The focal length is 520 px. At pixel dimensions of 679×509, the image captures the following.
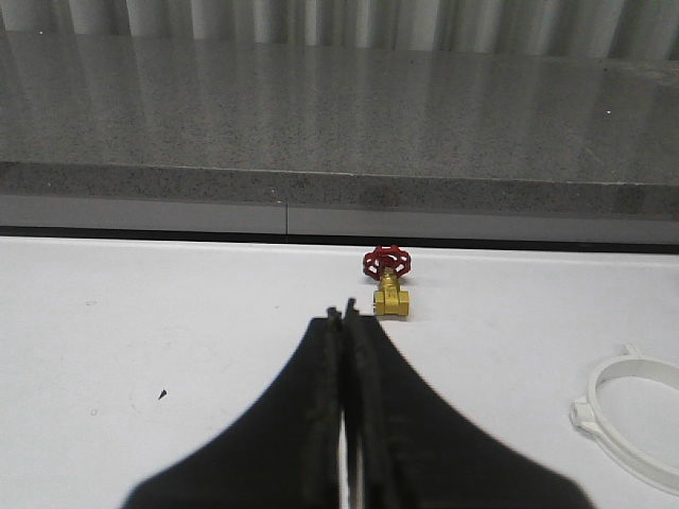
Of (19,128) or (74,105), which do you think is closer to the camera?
(19,128)

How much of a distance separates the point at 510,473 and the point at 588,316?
532mm

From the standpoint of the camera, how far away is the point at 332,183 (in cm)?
58.8

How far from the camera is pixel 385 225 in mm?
622

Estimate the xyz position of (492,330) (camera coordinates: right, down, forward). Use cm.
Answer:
(14.9, 9.8, 51.2)

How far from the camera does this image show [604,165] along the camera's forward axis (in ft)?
2.067

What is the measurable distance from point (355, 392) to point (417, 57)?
3.508ft

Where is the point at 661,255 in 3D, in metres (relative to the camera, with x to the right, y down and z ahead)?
(0.394, 0.030, 0.644)

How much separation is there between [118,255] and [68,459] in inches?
10.61

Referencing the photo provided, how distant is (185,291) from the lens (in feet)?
1.798

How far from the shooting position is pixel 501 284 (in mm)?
577

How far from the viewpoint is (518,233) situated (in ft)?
2.054

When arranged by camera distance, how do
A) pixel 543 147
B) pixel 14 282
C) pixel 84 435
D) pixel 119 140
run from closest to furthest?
pixel 84 435, pixel 14 282, pixel 119 140, pixel 543 147

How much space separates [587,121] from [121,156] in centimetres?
64.4

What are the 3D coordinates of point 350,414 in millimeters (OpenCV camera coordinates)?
(2, 37, 105)

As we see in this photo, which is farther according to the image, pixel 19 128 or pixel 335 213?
pixel 19 128

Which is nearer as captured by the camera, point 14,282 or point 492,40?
point 14,282

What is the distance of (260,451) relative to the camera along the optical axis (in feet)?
0.221

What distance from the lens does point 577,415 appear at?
1.353 feet

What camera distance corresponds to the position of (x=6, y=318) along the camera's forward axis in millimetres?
500

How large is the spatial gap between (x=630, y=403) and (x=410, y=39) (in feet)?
2.770

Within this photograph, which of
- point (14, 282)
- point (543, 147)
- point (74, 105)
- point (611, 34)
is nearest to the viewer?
point (14, 282)

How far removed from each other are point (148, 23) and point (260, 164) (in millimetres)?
715
